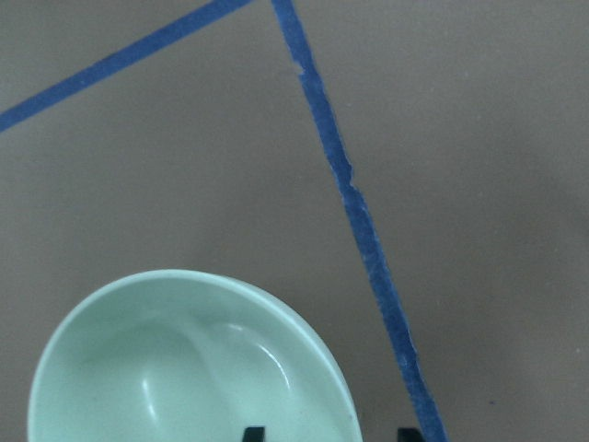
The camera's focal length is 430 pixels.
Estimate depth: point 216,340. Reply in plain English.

19.6 centimetres from the camera.

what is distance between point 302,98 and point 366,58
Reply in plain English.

Roughly 3.4 centimetres in a straight line.

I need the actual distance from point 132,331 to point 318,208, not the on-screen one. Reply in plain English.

10.0 centimetres

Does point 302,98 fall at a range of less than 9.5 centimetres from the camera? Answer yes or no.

No.

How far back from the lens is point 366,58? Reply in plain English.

Depth: 19.1 centimetres.

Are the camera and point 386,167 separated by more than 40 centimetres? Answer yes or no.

No.

